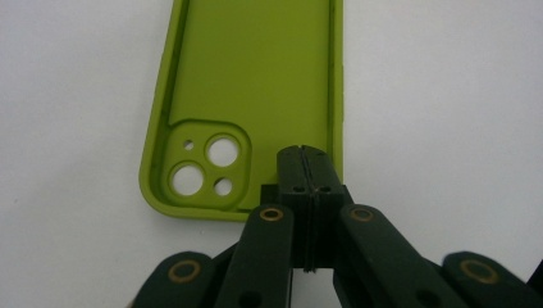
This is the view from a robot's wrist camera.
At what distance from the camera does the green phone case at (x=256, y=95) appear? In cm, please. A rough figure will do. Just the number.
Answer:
12
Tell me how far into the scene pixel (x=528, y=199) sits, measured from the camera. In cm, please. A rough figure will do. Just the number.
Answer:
13
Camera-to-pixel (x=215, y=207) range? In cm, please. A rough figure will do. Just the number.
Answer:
11
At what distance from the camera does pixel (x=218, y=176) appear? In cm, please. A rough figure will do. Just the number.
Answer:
11
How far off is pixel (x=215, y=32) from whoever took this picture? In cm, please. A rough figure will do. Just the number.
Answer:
13
